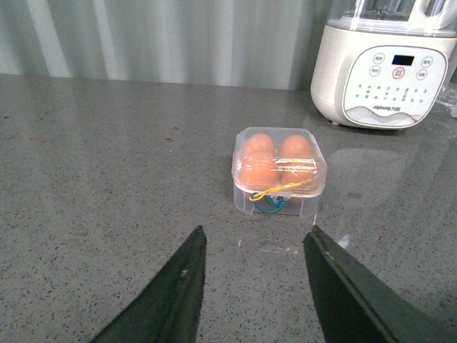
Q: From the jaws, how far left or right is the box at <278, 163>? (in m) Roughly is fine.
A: Right: 0.05 metres.
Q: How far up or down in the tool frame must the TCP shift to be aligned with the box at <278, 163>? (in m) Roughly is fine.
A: Down: 0.07 metres.
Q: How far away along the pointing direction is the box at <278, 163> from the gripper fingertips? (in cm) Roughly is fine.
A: 19 centimetres.
